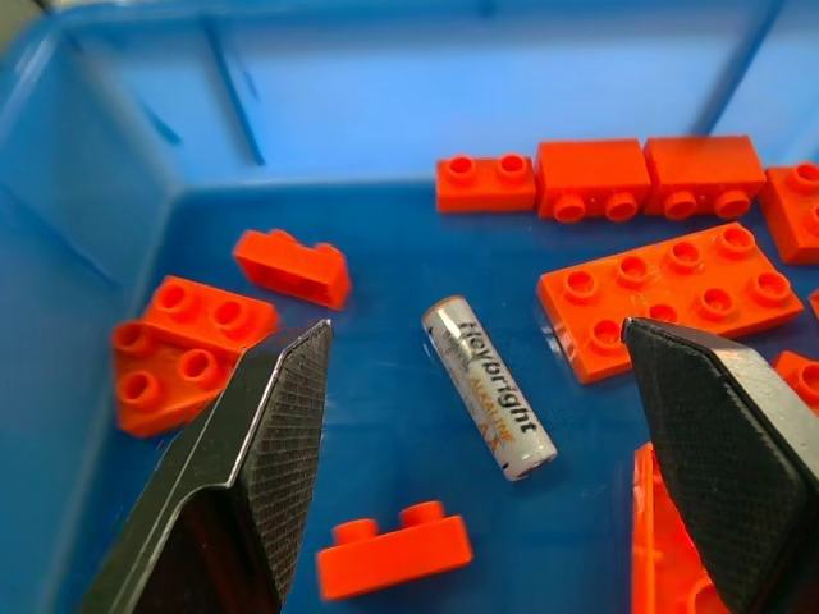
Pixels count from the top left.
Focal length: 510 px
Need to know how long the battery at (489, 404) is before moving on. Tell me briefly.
The overall length of the battery at (489, 404) works out to 5.0 centimeters.

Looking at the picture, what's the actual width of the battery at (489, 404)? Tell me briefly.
The span of the battery at (489, 404) from edge to edge is 1.4 centimeters.

